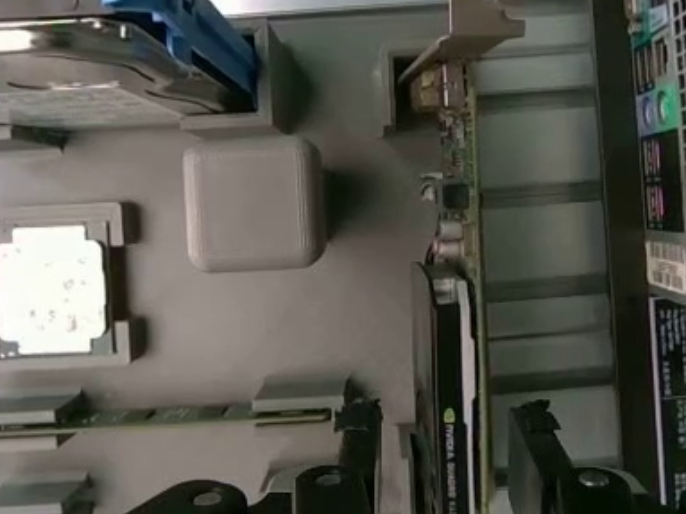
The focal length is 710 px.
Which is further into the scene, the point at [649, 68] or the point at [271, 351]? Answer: point at [271, 351]
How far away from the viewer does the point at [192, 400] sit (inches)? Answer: 11.9
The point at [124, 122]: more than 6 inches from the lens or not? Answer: yes
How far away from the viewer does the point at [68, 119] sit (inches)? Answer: 10.0
